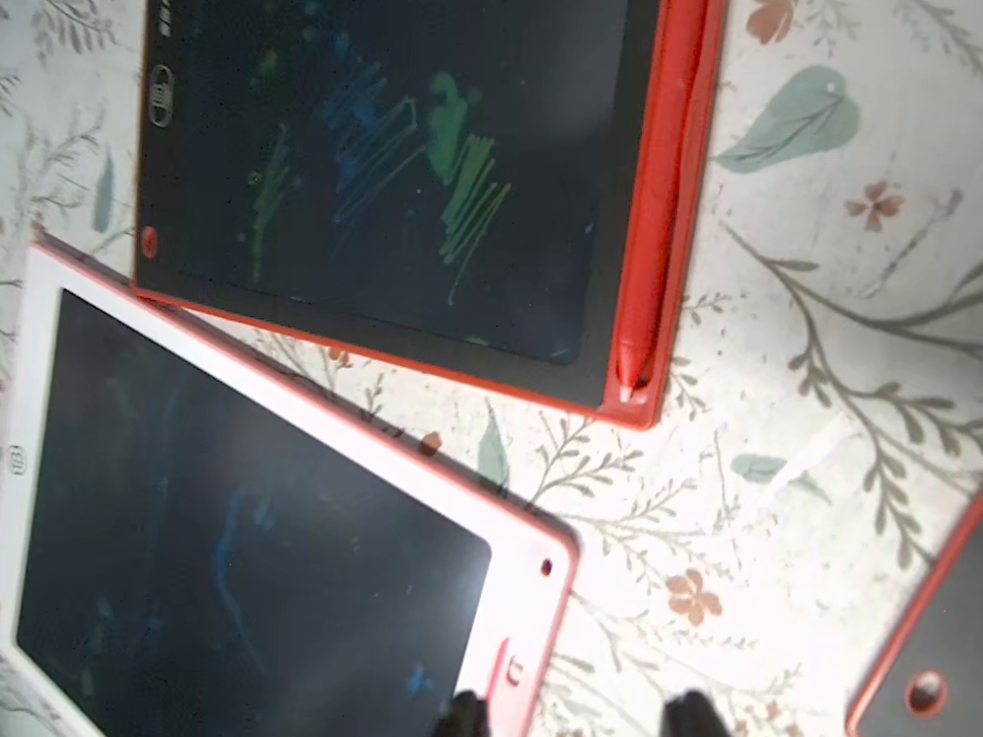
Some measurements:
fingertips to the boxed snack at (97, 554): No boxed snack in this image.
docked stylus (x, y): (670, 144)
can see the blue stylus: No.
